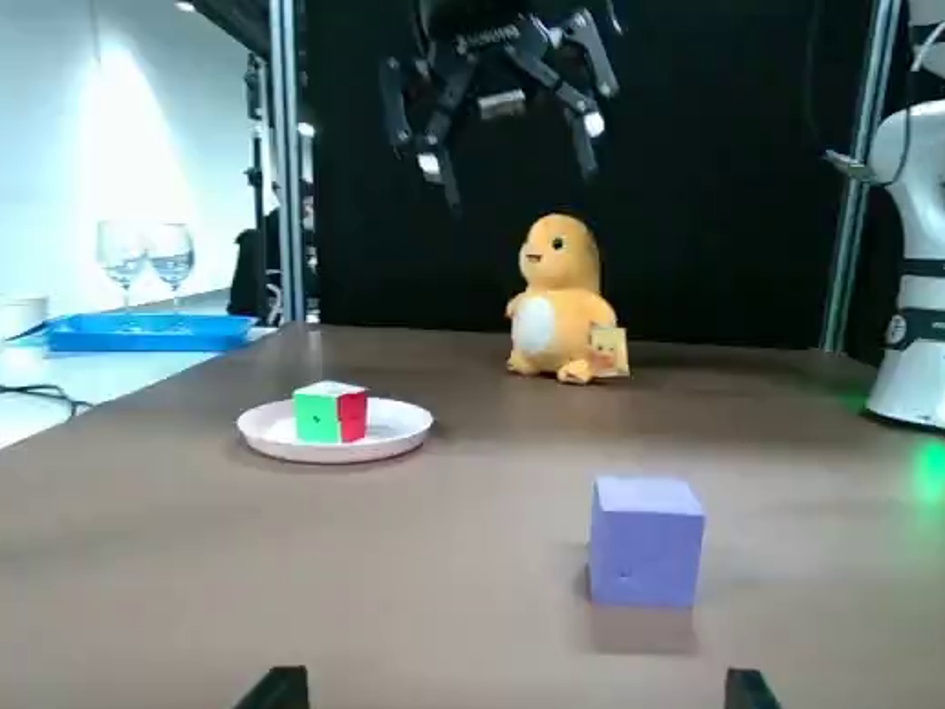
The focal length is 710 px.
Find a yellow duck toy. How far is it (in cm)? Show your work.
Pixel: (552, 317)
Opposite edges: (549, 373), (582, 224)
Apparent span = sqrt((582 - 549)**2 + (373 - 224)**2) = 153 px
Physical span ~ 21.8 cm
Distance = focal length * physical span / apparent span = 710 * 21.8 / 153 = 101.2 cm
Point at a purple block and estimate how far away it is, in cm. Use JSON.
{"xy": [647, 519], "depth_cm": 40.4}
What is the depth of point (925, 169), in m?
0.842
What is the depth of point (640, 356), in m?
1.341
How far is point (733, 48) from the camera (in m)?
1.377
